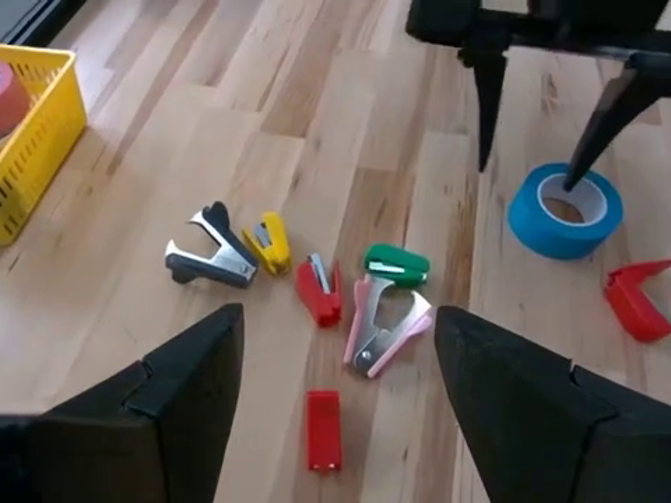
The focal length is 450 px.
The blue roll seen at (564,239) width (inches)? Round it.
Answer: 2 in
